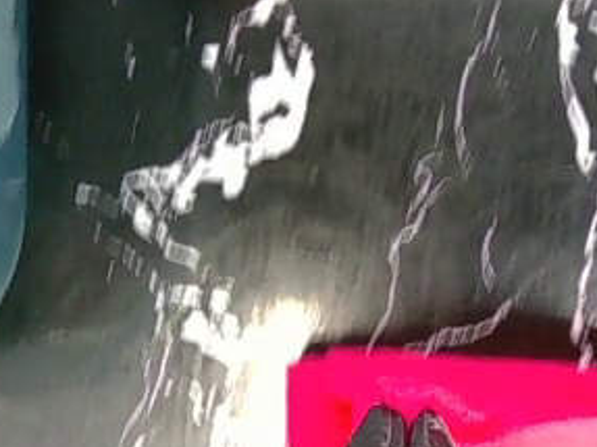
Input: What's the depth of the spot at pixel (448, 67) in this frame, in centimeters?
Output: Looking through the camera, the spot at pixel (448, 67) is about 22.2 cm away.
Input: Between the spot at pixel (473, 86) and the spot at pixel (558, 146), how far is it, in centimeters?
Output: Between the spot at pixel (558, 146) and the spot at pixel (473, 86), the distance is 2.8 cm.
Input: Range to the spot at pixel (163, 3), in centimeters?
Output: From where the picture was taken, the spot at pixel (163, 3) is about 23.6 cm away.
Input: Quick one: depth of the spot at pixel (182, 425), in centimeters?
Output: Measured from the camera, the spot at pixel (182, 425) is 23.7 cm away.
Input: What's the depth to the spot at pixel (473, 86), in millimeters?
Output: Relative to the camera, the spot at pixel (473, 86) sits at a depth of 221 mm.
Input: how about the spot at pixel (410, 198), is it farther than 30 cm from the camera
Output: no
